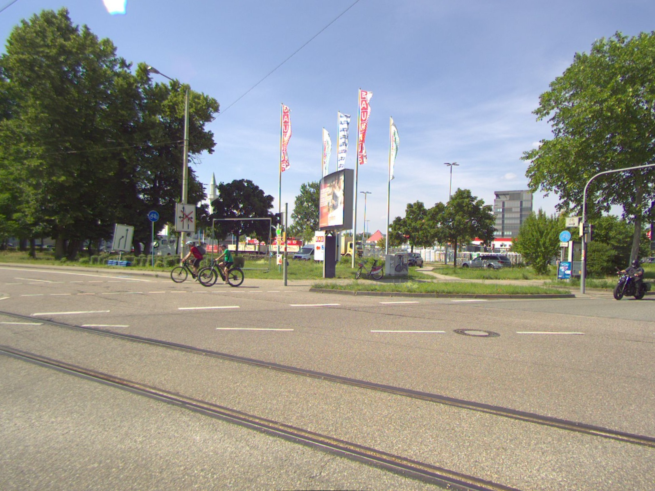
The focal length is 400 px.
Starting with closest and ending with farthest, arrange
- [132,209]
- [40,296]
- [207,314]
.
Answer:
[207,314], [40,296], [132,209]

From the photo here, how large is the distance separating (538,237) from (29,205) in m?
41.5

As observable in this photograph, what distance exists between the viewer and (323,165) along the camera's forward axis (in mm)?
35600

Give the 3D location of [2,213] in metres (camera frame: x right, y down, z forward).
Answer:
(-29.14, -2.74, 35.98)

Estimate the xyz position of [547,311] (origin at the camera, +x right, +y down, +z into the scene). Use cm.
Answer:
(599, 172, 1100)

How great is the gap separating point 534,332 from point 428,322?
6.72 feet

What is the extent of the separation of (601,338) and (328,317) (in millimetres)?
5234

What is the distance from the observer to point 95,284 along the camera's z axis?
14604mm

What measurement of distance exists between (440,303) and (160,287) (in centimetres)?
972

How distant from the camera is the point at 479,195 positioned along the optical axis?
3739 cm

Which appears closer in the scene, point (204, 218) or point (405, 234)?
point (204, 218)

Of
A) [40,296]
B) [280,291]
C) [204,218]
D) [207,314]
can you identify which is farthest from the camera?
[204,218]

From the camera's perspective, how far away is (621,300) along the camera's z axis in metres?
14.5

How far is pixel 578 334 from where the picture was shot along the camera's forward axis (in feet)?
25.4

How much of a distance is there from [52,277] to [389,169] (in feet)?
77.5

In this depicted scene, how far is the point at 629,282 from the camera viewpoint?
16389 millimetres

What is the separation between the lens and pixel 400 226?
167 ft

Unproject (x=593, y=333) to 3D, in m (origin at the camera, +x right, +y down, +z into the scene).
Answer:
(5.21, 1.66, 7.90)

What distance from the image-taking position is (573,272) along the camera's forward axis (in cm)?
2282

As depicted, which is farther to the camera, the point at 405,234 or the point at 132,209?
the point at 405,234

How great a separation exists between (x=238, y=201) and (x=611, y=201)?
113ft

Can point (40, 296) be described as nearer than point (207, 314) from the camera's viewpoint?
No

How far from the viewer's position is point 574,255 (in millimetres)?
22803
